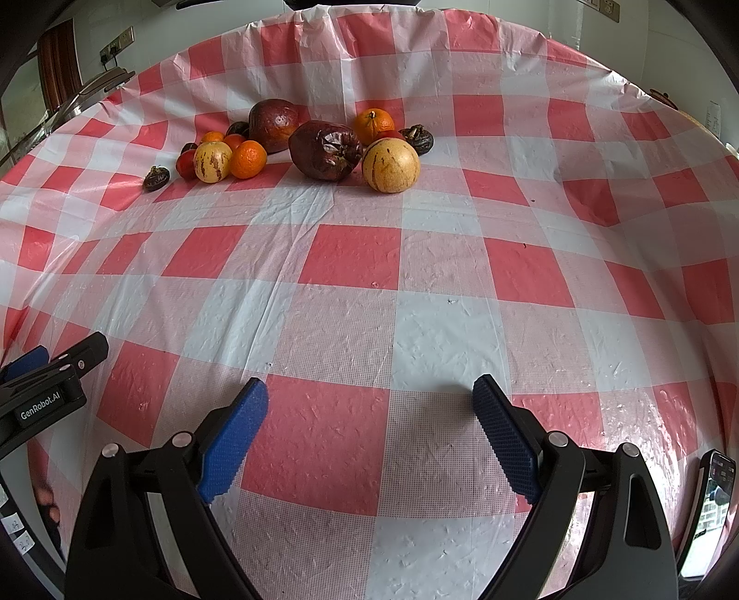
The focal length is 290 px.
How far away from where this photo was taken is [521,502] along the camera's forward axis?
0.084 metres

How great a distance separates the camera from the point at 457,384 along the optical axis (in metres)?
0.119

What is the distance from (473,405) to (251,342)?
0.109 m

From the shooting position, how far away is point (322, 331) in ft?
0.448

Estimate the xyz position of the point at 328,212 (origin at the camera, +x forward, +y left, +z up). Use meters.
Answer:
(0.197, 0.031, 0.068)

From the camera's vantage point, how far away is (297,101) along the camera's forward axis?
0.255 meters

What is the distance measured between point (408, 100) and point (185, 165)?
255 millimetres

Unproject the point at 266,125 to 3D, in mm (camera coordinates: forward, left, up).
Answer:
(236, 107, 187)

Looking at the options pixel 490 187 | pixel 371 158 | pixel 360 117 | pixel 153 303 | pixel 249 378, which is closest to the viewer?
pixel 249 378

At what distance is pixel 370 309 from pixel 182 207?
8.80 inches

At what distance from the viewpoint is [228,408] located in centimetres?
8.5

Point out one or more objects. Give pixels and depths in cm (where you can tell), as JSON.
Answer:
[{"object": "wall socket", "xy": [115, 44]}, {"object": "phone", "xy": [711, 503]}, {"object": "orange", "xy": [374, 125], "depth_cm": 24.5}, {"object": "wrinkled pomegranate", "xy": [325, 150], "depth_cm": 19.4}, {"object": "yellow melon", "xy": [390, 165], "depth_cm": 18.5}]

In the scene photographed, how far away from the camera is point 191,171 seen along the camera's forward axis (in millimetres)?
246

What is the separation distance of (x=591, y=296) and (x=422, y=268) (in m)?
0.119

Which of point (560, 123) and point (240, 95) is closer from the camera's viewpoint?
point (560, 123)

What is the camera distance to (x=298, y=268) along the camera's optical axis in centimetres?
16.3

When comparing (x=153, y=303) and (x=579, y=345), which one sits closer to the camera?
(x=579, y=345)

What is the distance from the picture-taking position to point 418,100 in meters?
0.243
